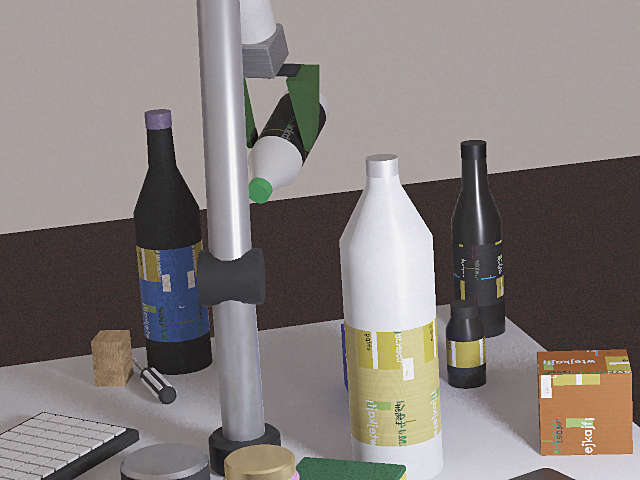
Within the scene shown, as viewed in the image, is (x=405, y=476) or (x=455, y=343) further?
(x=455, y=343)

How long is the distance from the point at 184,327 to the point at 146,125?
235 mm

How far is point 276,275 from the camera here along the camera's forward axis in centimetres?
537.2

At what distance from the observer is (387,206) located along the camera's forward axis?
155.7 centimetres

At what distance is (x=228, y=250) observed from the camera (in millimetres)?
1603

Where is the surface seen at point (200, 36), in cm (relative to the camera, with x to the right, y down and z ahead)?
(-11.3, -19.3, 160.0)

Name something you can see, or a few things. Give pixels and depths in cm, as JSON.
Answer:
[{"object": "screwdriver", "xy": [156, 383], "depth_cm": 186.3}, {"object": "block", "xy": [112, 358], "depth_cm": 191.1}]

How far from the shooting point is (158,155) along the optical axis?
1.898 m

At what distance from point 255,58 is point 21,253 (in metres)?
3.932

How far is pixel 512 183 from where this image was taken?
6.326 m

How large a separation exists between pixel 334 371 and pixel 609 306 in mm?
3059

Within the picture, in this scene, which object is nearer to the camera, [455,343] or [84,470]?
[84,470]

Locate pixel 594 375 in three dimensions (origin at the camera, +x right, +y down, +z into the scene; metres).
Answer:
(0.265, 0.131, 1.629)

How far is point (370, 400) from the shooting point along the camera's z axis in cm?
159.5

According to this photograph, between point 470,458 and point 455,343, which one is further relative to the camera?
point 455,343

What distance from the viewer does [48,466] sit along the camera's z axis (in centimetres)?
166.5

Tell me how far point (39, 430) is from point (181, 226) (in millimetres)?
291

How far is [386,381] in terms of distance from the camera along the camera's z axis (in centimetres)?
158.3
